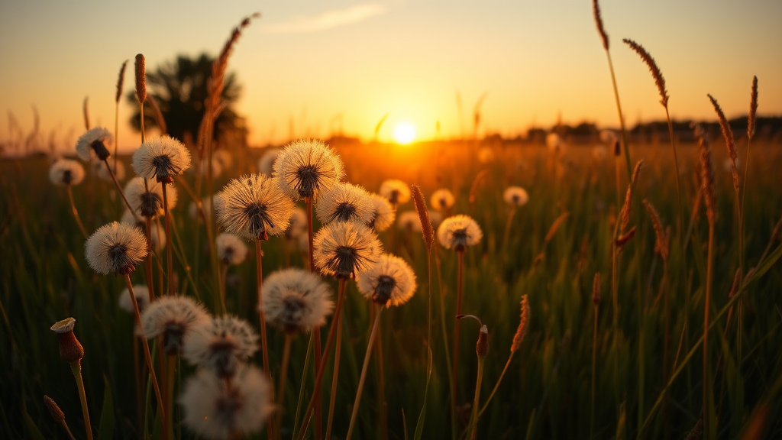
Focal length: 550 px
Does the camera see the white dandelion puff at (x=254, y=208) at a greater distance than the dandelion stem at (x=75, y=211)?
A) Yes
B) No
B)
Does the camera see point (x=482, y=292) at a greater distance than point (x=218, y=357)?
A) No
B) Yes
B)
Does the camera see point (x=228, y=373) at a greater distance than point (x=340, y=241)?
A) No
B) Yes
A)
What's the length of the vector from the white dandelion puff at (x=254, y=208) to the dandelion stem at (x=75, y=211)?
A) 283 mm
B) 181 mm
A)
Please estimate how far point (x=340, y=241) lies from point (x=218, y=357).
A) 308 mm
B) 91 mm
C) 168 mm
B)
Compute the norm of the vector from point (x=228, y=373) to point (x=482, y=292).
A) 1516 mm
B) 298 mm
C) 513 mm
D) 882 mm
C)
